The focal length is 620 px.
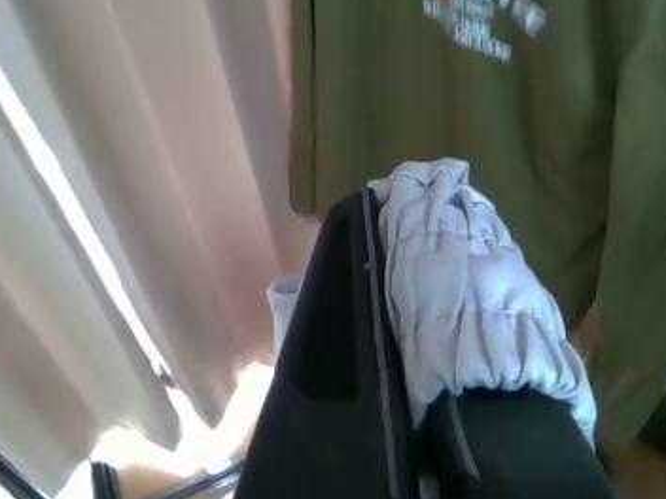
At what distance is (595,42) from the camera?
420mm

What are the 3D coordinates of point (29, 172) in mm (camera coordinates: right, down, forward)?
(-294, -74, 593)

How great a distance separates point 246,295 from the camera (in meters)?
0.918

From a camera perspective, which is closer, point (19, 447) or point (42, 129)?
point (42, 129)

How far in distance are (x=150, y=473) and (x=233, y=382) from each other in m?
0.220

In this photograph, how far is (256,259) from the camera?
0.855m

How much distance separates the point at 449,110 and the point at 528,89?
8.4cm

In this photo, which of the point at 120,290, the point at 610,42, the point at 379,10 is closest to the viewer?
the point at 610,42

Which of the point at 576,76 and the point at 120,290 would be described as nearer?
the point at 576,76

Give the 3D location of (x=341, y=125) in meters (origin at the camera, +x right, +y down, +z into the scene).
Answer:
(0.007, -0.131, 0.649)

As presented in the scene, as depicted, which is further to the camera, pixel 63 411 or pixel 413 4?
pixel 63 411

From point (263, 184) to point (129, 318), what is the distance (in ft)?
0.815

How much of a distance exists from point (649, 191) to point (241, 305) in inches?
24.89

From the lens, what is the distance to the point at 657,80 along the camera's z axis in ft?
1.291

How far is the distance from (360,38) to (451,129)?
0.390 feet

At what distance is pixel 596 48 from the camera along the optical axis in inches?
16.62

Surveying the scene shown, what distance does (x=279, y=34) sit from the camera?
665 mm

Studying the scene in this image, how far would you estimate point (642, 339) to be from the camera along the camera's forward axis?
0.555 m

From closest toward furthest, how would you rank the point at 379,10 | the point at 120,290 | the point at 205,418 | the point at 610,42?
1. the point at 610,42
2. the point at 379,10
3. the point at 120,290
4. the point at 205,418

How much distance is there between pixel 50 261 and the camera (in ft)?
2.282

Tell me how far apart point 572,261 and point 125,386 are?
2.172 feet

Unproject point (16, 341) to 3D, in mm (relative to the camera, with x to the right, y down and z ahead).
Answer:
(-416, 120, 808)

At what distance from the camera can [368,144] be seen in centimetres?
66.3
